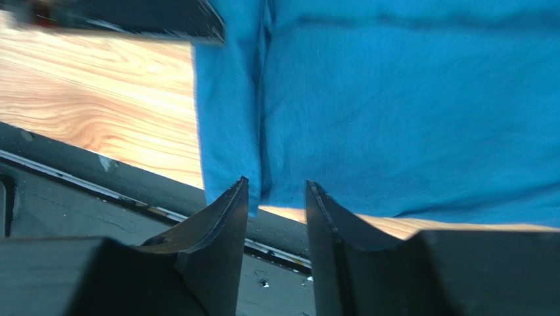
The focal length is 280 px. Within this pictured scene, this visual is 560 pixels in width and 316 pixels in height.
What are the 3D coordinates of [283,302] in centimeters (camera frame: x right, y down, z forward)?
(0.6, 11.3, 21.8)

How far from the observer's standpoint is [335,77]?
0.585 ft

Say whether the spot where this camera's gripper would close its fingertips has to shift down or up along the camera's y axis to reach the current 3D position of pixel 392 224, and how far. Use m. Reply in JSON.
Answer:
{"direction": "down", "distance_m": 0.029}

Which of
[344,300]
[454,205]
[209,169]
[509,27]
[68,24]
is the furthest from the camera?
[209,169]

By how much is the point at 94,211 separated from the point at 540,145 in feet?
1.06

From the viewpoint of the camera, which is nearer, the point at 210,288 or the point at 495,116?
the point at 210,288

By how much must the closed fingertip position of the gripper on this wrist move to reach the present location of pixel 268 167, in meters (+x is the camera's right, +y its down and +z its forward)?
(-0.005, -0.009, 0.052)

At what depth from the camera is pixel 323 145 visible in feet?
0.62

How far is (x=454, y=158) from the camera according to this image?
0.17 m

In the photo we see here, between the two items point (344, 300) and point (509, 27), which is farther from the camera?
point (509, 27)

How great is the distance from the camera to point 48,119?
9.35 inches

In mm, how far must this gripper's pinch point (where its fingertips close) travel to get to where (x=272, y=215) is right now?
73

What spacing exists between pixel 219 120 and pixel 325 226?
0.435ft

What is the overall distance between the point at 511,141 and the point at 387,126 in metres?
0.07

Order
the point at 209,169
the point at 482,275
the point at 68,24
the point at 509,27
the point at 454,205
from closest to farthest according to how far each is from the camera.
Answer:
the point at 482,275, the point at 68,24, the point at 509,27, the point at 454,205, the point at 209,169

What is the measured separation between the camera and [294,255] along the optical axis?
220 millimetres

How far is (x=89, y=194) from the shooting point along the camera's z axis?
241mm

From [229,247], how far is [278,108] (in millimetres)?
116

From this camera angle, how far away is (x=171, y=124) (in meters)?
0.21

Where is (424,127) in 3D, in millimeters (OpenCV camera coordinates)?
(91, -18, 174)

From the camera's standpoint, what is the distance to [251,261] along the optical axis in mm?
218

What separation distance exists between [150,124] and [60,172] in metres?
0.12

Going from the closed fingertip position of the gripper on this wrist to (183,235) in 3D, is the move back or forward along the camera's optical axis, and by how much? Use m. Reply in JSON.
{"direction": "back", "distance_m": 0.070}

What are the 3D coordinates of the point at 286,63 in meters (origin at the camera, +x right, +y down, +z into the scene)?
(0.006, -0.060, 0.185)

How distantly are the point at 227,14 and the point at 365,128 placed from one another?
11.4 cm

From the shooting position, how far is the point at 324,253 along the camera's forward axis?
0.09m

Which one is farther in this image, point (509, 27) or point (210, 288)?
point (509, 27)
